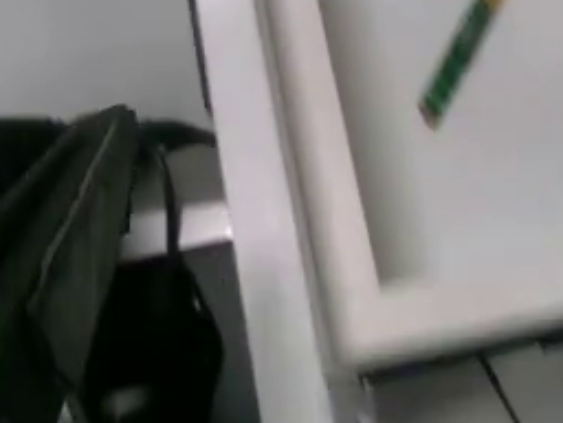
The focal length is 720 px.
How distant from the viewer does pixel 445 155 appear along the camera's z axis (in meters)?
0.377

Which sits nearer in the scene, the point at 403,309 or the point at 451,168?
the point at 403,309

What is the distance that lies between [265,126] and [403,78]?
0.630ft

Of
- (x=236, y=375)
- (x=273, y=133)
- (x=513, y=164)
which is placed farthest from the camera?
(x=236, y=375)

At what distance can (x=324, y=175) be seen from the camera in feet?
0.817

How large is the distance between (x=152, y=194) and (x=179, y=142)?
0.046 m

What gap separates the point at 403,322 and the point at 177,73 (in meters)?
0.609

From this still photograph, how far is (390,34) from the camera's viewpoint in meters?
0.398

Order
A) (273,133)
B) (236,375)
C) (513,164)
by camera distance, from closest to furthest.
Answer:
(273,133), (513,164), (236,375)

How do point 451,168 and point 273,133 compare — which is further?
point 451,168

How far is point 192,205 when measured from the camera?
544 millimetres

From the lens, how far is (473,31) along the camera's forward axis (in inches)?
15.25

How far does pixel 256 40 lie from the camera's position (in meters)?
0.223

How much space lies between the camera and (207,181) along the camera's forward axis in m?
0.549

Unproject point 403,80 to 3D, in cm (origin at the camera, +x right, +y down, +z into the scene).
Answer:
(6.9, -7.4, 39.1)

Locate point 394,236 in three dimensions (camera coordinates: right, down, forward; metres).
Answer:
(0.060, 0.013, 0.372)

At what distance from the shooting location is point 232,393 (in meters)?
0.541

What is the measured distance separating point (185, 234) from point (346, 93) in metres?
0.199

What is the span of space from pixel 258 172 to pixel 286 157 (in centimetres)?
1.6

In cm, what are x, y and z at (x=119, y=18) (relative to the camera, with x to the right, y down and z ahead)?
(-18.3, -22.2, 82.1)

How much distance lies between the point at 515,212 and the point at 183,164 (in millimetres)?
279

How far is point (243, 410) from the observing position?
0.540 metres

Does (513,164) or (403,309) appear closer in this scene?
(403,309)
